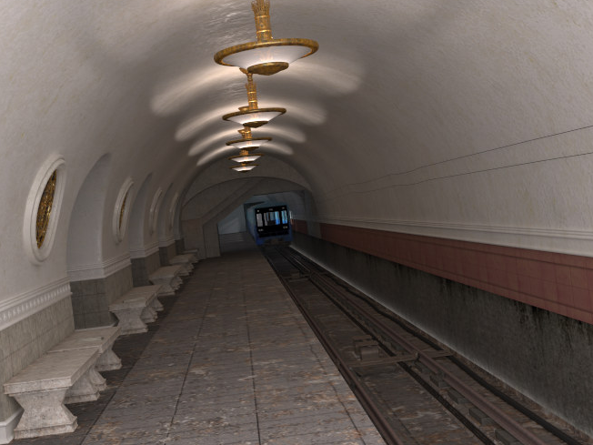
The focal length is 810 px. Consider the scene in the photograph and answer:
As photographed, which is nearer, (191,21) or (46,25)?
(46,25)

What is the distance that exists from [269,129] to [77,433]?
621 inches

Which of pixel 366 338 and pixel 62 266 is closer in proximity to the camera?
pixel 62 266

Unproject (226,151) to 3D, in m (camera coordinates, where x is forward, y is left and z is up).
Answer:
(28.52, 2.47, 2.52)

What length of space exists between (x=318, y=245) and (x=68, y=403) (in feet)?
88.7

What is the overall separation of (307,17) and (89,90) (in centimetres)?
273

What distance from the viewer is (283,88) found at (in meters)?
14.9

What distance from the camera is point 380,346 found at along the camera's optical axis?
1571cm

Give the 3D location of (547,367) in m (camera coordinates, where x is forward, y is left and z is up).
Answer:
(9.66, -2.95, -1.70)

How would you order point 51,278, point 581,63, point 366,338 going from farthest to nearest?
point 366,338
point 51,278
point 581,63

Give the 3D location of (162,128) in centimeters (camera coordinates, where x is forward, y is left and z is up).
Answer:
(1454, 244, 170)

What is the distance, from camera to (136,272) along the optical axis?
62.3ft

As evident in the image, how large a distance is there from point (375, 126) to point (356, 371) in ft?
14.2

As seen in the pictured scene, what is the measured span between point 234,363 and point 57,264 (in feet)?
8.12

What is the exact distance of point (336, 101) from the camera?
1466 cm

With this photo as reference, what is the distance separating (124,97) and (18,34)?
440cm

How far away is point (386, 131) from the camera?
46.3 feet

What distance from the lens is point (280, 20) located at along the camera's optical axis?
378 inches

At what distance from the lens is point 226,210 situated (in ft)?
112

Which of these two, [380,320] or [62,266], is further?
[380,320]

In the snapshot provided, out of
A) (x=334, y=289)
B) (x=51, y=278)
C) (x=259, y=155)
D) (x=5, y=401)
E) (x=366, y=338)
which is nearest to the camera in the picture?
(x=5, y=401)

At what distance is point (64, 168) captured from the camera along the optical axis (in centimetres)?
888

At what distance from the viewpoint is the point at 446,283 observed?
1396 centimetres
